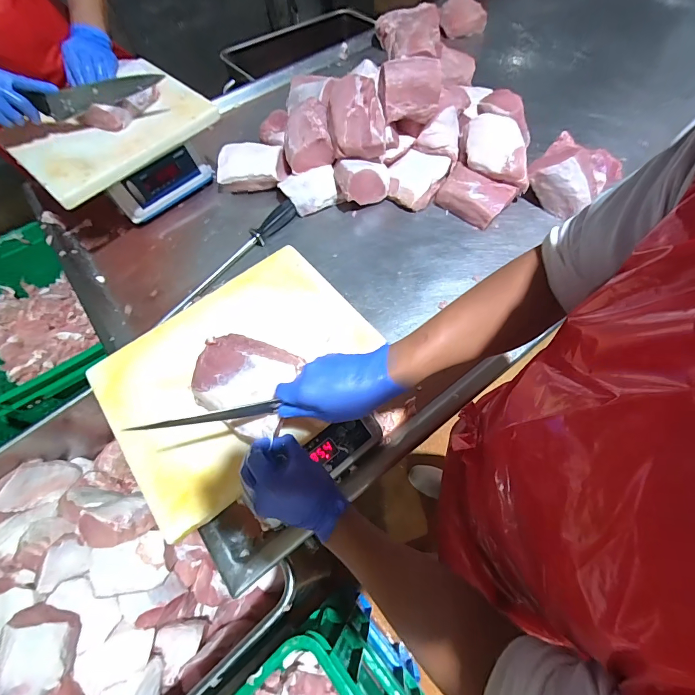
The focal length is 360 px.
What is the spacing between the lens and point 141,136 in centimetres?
80.8

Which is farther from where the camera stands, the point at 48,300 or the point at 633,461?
the point at 48,300

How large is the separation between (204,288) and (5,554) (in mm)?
722

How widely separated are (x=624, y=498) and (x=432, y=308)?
586 mm

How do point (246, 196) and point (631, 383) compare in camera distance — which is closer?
point (631, 383)

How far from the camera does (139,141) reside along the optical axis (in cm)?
80.3

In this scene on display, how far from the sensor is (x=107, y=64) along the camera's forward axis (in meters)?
0.822

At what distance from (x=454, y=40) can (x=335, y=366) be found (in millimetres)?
1328

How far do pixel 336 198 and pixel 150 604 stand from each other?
97.2cm

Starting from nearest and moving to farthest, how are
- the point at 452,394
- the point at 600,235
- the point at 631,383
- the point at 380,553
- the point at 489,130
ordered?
1. the point at 631,383
2. the point at 600,235
3. the point at 380,553
4. the point at 452,394
5. the point at 489,130

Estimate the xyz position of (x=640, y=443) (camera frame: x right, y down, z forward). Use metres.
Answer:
(0.141, 0.046, 0.161)

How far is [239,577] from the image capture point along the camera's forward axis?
1.703 ft

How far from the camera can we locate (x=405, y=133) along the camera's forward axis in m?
0.895

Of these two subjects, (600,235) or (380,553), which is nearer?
(600,235)

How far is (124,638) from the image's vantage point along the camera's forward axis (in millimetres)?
747

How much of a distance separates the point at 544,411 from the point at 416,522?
1248mm

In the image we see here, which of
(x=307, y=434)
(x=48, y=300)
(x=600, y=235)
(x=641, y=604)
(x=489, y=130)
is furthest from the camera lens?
(x=48, y=300)

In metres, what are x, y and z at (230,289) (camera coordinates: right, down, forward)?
(-0.191, -0.095, 0.625)

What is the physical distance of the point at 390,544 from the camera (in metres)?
0.379

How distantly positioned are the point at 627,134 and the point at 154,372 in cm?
126.4

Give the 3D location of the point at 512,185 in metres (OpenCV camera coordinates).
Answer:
(0.373, -0.359, 0.794)

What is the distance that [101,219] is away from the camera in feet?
3.193

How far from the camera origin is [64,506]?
34.51 inches
